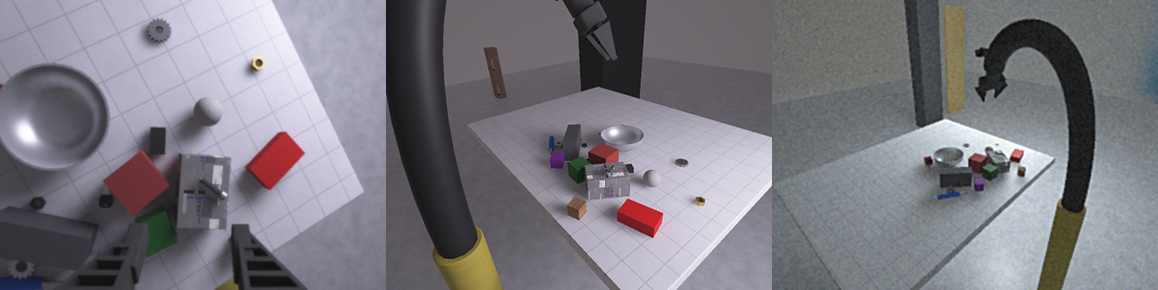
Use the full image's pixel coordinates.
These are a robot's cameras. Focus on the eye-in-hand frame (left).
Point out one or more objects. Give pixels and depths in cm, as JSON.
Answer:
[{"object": "box", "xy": [199, 196], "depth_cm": 39.3}, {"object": "bolt", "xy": [214, 188], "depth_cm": 38.5}, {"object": "block", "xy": [137, 182], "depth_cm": 37.9}, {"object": "key", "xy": [105, 198], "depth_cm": 42.9}, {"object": "ball", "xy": [208, 111], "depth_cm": 40.6}, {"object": "bowl", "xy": [51, 117], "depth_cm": 41.9}]

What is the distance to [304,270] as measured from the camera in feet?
3.980

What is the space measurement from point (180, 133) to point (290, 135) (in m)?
0.177

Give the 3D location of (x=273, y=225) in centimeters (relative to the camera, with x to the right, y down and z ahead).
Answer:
(12.9, 12.8, 46.2)

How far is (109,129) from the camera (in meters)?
0.432

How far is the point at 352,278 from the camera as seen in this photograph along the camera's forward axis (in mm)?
1240

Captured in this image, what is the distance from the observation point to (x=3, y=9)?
415 mm

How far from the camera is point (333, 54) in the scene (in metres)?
1.223

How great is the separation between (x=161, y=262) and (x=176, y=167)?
142 mm

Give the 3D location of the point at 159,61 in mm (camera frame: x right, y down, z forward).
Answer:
(-50, -123, 440)

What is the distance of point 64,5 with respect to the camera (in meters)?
0.424

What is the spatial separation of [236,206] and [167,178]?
0.117 metres

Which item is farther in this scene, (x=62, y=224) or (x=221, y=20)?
(x=221, y=20)

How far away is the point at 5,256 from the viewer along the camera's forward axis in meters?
0.357

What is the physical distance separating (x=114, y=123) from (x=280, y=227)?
302 mm

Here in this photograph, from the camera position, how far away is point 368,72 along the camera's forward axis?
48.96 inches
